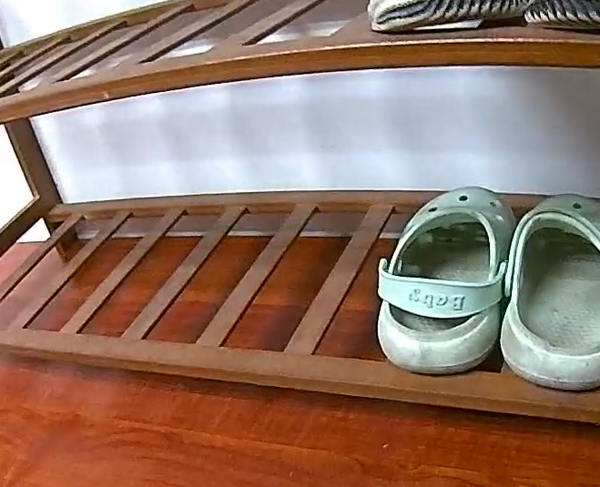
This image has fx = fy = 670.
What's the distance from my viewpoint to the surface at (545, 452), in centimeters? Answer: The camera is 37.8 cm from the surface at (545, 452).
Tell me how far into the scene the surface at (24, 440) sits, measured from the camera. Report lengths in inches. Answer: 20.1 in from the camera.
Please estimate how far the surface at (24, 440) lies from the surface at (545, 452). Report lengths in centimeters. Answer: Close to 40.4 cm.
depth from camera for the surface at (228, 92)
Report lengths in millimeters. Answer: 604 mm from the camera.
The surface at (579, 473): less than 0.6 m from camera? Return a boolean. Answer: true
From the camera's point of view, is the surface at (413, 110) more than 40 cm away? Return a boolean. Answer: true
